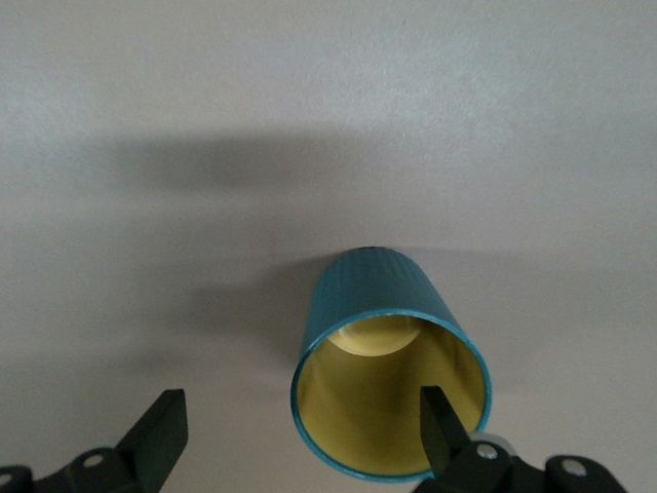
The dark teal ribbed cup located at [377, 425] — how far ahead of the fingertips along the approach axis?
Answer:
That'd be 0.033 m.
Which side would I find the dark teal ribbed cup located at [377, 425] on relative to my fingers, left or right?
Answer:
Right, no doubt.
